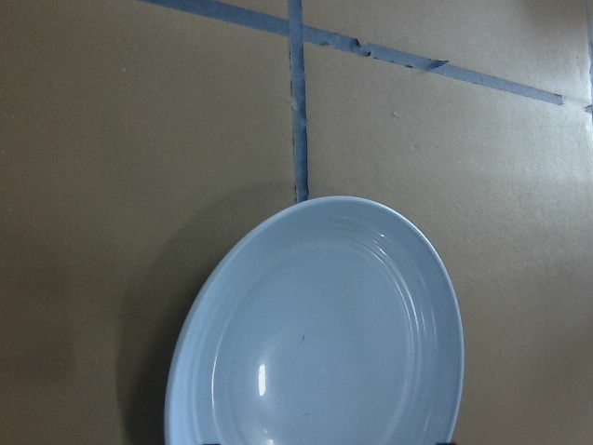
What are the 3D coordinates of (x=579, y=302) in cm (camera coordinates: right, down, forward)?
(29.4, 8.3, 44.7)

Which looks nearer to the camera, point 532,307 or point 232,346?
point 232,346

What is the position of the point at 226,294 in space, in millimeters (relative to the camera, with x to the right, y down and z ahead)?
(-34, 35, 211)

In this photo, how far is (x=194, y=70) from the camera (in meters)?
0.22

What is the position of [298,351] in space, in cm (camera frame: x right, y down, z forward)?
(0.1, 7.3, 24.6)

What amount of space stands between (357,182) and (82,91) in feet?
0.54

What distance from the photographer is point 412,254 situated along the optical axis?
0.28 m

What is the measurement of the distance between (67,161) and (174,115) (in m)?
0.06

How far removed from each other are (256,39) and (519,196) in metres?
0.28

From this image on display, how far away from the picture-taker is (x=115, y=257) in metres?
0.20

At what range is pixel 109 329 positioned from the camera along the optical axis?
196mm

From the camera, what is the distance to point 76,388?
0.19m

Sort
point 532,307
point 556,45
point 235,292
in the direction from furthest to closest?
1. point 556,45
2. point 532,307
3. point 235,292

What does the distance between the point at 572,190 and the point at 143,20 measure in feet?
1.42

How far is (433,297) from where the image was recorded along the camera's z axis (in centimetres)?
29.7

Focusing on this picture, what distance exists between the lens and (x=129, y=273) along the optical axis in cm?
20.2

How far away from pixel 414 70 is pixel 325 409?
0.24m

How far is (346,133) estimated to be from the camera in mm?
279

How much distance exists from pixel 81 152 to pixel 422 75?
0.24 m

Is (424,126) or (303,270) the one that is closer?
(303,270)

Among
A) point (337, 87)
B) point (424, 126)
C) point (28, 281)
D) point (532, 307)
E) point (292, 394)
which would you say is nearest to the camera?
point (28, 281)

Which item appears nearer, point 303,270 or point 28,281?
point 28,281

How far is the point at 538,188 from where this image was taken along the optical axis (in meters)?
0.41
